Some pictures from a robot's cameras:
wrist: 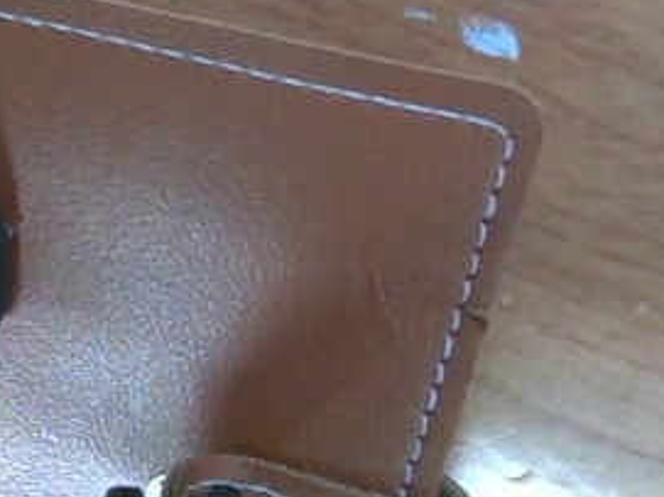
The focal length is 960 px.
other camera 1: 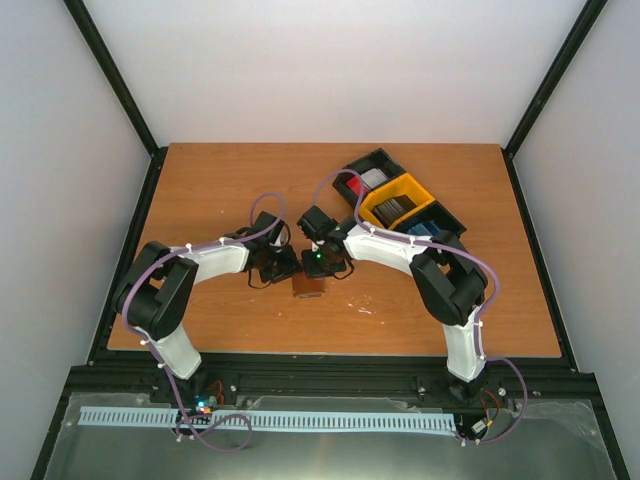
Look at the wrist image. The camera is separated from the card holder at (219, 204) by 0.095m.
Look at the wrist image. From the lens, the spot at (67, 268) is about 0.099m away.
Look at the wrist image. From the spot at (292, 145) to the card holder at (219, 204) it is 0.009m.
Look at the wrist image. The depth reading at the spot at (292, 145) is 0.093m.
